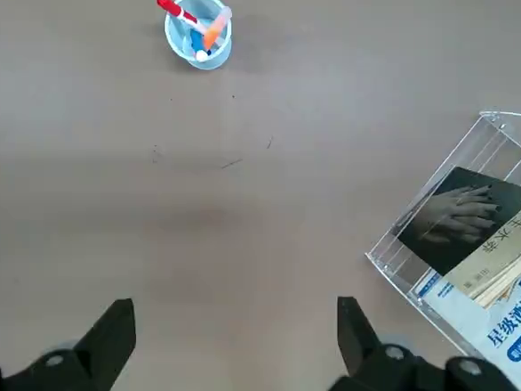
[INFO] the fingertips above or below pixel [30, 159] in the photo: below
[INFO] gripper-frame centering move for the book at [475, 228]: right 31.0 cm and down 5.2 cm
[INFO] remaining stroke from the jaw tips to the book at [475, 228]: 31.9 cm
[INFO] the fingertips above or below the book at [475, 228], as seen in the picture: below
